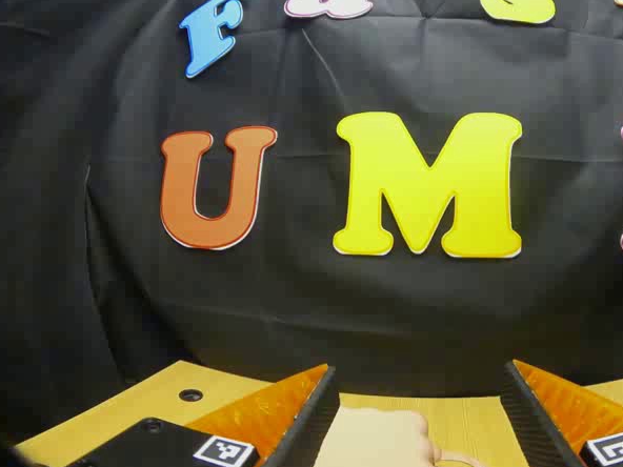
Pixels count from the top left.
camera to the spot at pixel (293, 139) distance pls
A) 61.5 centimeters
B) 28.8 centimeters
A) 61.5 centimeters

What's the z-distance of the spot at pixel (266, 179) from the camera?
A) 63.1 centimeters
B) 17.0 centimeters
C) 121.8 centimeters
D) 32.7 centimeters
A) 63.1 centimeters

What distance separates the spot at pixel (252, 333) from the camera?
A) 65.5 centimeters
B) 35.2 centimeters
A) 65.5 centimeters

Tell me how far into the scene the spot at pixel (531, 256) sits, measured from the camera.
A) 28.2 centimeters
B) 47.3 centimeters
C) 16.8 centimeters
B) 47.3 centimeters

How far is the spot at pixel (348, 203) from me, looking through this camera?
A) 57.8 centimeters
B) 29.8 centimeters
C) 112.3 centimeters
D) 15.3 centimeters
A) 57.8 centimeters

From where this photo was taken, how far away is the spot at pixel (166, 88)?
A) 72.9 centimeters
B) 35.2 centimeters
A) 72.9 centimeters

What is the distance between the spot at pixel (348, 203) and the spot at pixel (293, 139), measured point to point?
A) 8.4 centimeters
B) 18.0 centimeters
B) 18.0 centimeters

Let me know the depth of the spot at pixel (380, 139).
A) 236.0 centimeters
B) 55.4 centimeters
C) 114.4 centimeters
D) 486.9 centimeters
B) 55.4 centimeters

